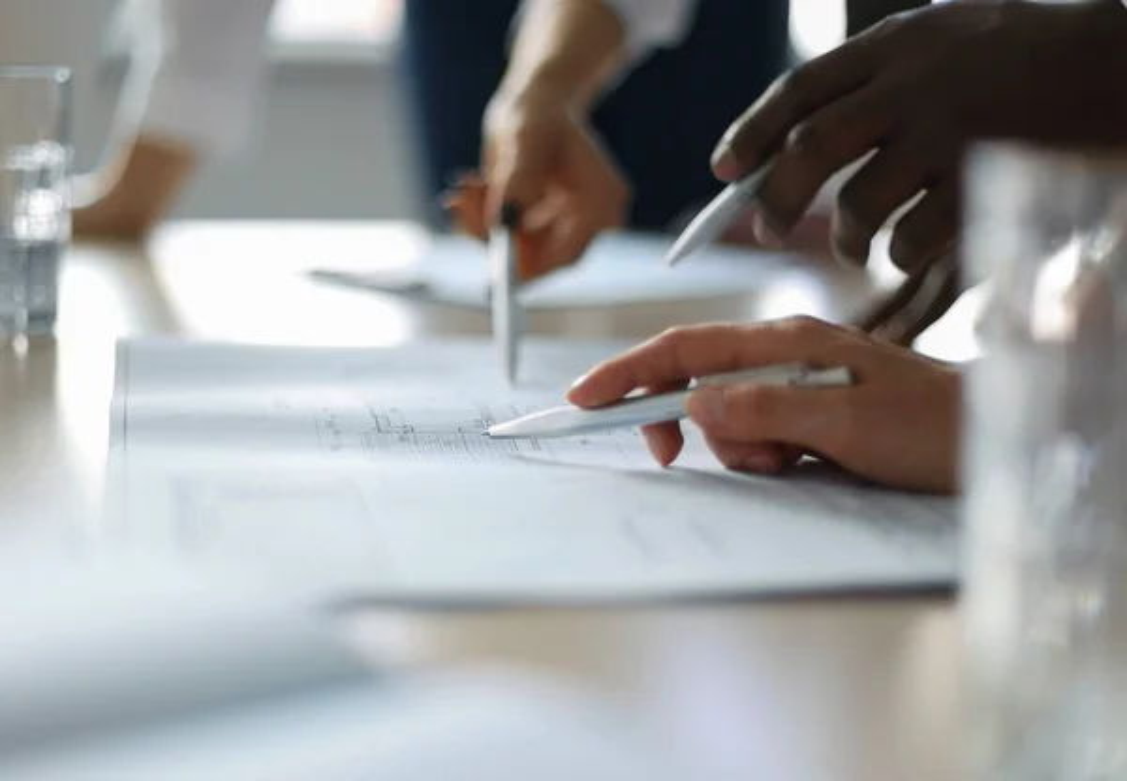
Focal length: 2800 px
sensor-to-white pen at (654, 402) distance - 100.3 cm
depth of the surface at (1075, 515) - 71.0 cm
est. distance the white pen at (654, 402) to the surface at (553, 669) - 23.5 cm
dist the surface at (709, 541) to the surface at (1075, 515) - 20.2 cm
